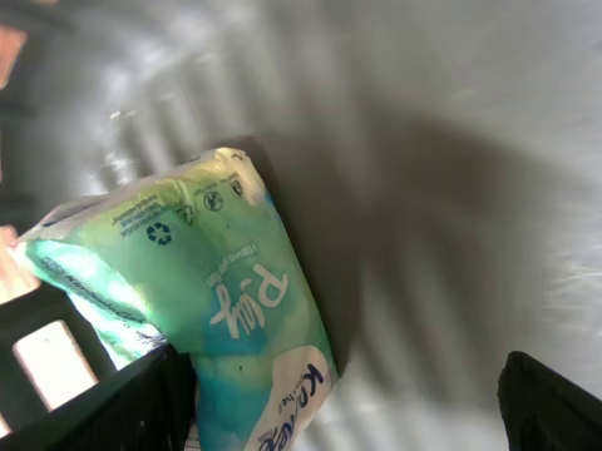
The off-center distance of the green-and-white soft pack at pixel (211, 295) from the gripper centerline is 27 mm left.
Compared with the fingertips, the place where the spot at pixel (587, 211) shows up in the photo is higher.
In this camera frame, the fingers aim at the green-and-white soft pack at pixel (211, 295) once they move up.
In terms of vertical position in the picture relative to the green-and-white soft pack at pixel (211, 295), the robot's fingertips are further down.
